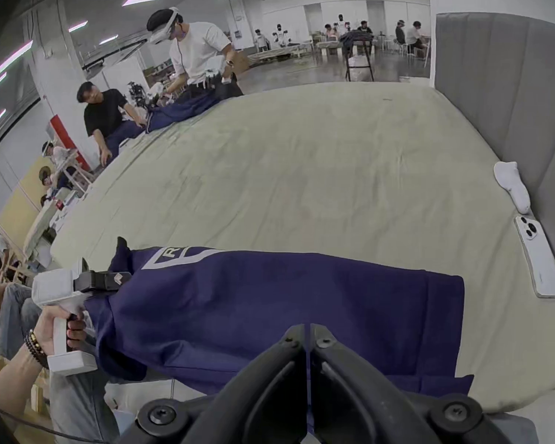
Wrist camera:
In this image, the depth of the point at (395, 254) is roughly 9.8 inches.
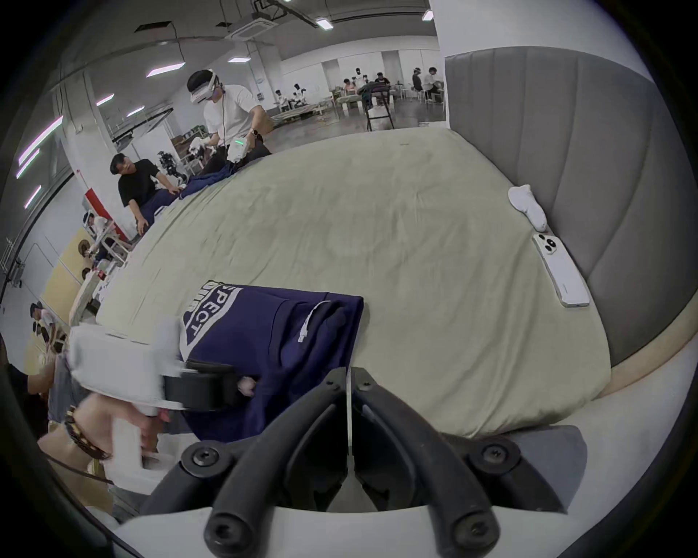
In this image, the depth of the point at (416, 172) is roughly 19.2 inches.
